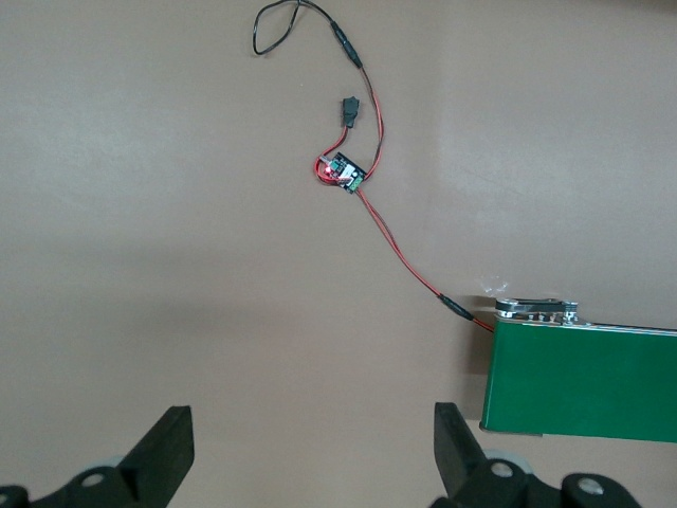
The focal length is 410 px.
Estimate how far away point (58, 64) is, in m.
0.535
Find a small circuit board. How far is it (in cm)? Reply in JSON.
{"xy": [346, 171], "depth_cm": 55.1}
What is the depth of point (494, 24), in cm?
54.0
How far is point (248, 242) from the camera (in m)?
0.572
